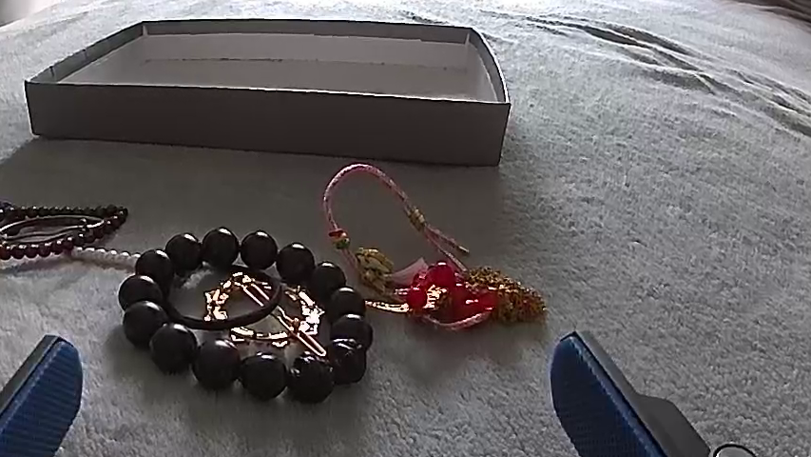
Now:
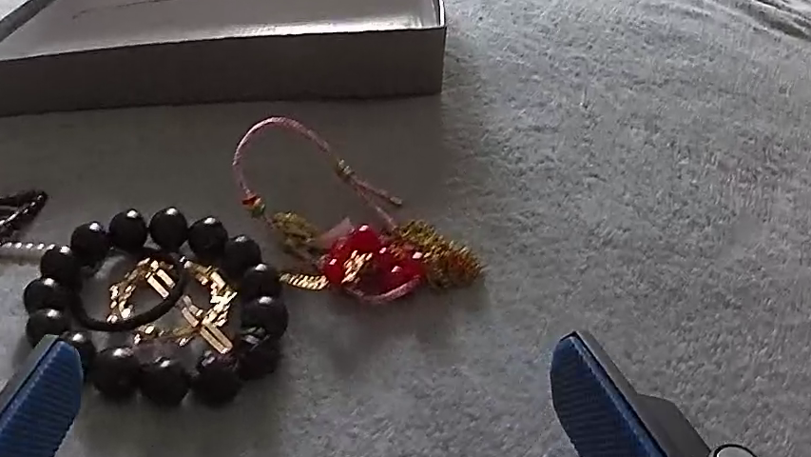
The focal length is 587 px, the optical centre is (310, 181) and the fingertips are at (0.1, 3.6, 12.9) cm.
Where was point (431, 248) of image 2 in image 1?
[501, 286]
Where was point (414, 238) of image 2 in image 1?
[484, 279]
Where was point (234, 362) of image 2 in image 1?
[330, 365]
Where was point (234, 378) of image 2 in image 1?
[328, 379]
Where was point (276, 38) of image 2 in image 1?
[348, 97]
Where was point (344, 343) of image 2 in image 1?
[422, 362]
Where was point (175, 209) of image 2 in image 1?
[265, 233]
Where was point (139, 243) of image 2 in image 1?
[228, 260]
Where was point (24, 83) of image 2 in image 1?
[101, 110]
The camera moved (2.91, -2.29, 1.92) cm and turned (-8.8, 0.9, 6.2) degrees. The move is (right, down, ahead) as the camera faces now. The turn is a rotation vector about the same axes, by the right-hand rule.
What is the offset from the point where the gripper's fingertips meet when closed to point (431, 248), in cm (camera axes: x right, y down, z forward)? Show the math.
Match in image 1: (501, 286)
Lens distortion: small
With the camera's turn undone = (501, 286) rotated by (8.8, -0.9, -6.2) degrees = (494, 174)
Shift in y = 174 - 248 = -74 px
Pixels from centre = 174 - 181 = -7 px
Depth = (focal length * move down - pixels from centre * move ahead) / shift = (587 * (-2.29) - (-7) * 1.92) / (-74) = (-1344.23 - (-13.44)) / (-74) = -1330.79 / (-74) = 18.0 cm
Right of the camera = (x - centre x) * depth / focal length = (431 - 310) * 18.0 / 587 = 3.7 cm
Down from the camera = (y - centre y) * depth / focal length = (248 - 181) * 18.0 / 587 = 2.1 cm
From the fingertips = (right, down, depth) - fingertips = (3.7, 2.1, 18.0) - (0.1, 3.6, 12.9) = (3.6, -1.5, 5.1) cm
Is that point where the fingertips would close? no
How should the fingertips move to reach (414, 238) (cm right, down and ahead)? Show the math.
Match in image 1: (484, 279)
Lens distortion: small
With the camera's turn undone = (484, 279) rotated by (8.8, -0.9, -6.2) degrees = (477, 169)
Shift in y = 169 - 238 = -69 px
Pixels from centre = 169 - 181 = -12 px
Depth = (focal length * move down - pixels from centre * move ahead) / shift = (587 * (-2.29) - (-12) * 1.92) / (-69) = (-1344.23 - (-23.04)) / (-69) = -1321.19 / (-69) = 19.1 cm
Right of the camera = (x - centre x) * depth / focal length = (414 - 310) * 19.1 / 587 = 3.4 cm
Down from the camera = (y - centre y) * depth / focal length = (238 - 181) * 19.1 / 587 = 1.9 cm
From the fingertips = (right, down, depth) - fingertips = (3.4, 1.9, 19.1) - (0.1, 3.6, 12.9) = (3.3, -1.7, 6.2) cm
Is that point where the fingertips would close? no
